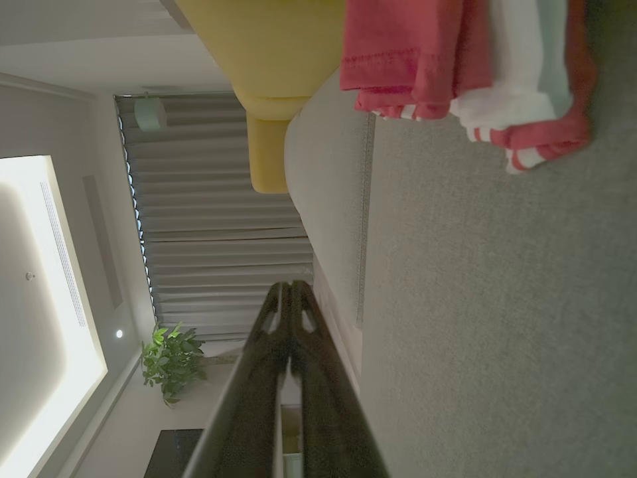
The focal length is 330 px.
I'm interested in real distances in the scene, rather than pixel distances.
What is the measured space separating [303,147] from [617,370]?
3.974 ft

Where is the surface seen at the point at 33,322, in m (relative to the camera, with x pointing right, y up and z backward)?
(-2.180, -0.635, -2.231)

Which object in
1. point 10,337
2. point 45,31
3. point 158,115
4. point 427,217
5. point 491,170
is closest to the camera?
point 491,170

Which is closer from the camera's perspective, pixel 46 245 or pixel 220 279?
pixel 46 245

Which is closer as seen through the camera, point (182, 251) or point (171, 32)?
point (171, 32)

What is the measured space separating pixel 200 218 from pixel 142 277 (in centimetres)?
100.3

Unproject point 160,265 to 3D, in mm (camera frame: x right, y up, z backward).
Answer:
(-1859, -313, -3694)

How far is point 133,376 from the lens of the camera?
10.924ft

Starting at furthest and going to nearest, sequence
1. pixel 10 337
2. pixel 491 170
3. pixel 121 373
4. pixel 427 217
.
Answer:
1. pixel 121 373
2. pixel 10 337
3. pixel 427 217
4. pixel 491 170

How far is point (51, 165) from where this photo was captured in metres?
2.467

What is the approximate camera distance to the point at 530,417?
0.149m

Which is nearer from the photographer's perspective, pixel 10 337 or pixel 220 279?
pixel 10 337

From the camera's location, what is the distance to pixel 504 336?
0.165 meters

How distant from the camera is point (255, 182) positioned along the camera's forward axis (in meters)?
2.857

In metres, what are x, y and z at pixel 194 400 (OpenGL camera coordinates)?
(-1.222, -1.602, -3.022)

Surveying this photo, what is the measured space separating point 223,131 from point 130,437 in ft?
9.970

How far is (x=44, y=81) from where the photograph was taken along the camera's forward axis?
2308 millimetres

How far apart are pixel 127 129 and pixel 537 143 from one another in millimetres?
3877

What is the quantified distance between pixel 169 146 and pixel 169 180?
0.347m

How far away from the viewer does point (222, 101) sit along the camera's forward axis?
10.819ft

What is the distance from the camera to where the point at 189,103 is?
10.691ft

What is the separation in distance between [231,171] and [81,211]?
150.5 cm

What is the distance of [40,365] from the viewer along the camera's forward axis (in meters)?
2.233
